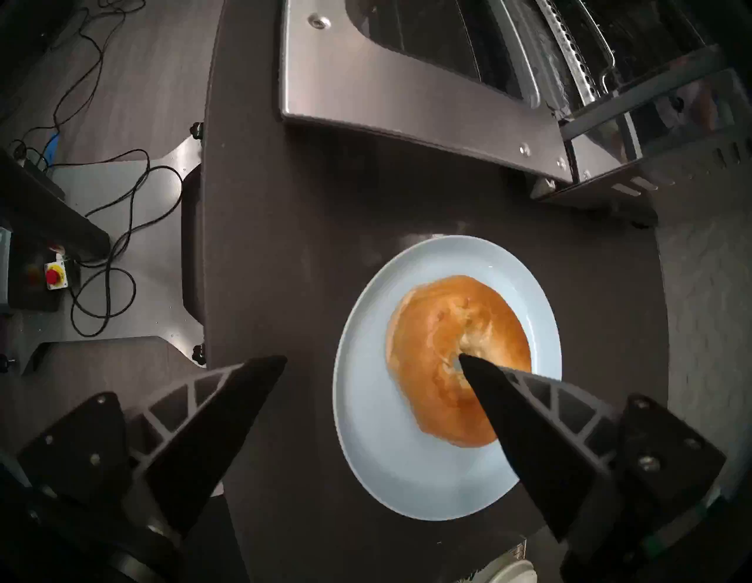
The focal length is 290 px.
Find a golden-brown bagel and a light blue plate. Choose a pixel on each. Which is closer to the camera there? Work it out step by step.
Golden-brown bagel: at (450, 316), depth ≈ 15.3 cm
Light blue plate: at (426, 478), depth ≈ 17.5 cm
Depths: 15.3 < 17.5
Closer to the camera: golden-brown bagel
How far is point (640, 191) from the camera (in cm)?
18.6
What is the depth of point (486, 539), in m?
0.193
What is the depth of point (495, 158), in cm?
14.0
